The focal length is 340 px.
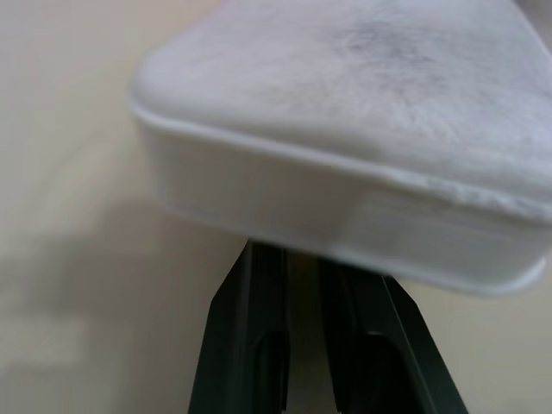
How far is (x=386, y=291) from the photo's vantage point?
6.4cm

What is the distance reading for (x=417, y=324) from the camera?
0.205 ft

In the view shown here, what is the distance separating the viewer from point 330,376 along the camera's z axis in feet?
0.229

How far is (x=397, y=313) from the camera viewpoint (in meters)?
0.062
